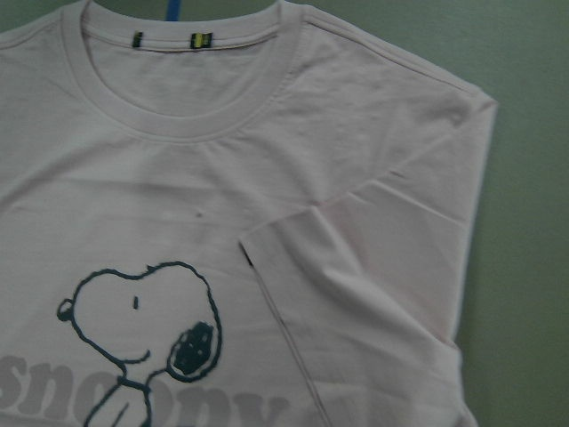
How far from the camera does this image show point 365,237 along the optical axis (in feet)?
0.877

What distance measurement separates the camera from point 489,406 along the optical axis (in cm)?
24.6

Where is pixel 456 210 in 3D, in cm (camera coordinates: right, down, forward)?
(11.0, -0.1, 26.4)

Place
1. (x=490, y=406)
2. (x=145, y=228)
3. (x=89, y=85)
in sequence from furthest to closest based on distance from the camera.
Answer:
(x=89, y=85) → (x=145, y=228) → (x=490, y=406)

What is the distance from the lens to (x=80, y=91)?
0.315 metres

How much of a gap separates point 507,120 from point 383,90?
0.270 ft

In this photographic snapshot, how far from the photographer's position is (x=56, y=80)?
0.319 metres

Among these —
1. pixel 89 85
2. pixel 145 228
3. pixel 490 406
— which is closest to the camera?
pixel 490 406

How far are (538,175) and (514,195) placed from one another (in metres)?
0.020

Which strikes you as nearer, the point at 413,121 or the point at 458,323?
the point at 458,323

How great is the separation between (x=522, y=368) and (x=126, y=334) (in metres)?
0.253

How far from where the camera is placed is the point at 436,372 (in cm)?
24.3

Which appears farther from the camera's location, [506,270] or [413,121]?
[413,121]

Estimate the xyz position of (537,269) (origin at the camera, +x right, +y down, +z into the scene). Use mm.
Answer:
(155, 36, 253)

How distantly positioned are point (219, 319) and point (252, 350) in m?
0.030

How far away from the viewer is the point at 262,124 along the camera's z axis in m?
0.291

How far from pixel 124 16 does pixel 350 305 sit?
0.275 meters

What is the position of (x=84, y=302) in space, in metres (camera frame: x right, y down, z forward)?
(-0.141, 0.064, 0.288)

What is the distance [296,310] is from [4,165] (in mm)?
248

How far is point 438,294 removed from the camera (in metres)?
0.254

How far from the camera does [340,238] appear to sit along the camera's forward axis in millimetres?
269

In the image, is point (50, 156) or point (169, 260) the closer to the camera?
point (169, 260)

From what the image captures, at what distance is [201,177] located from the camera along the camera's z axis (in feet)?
0.954
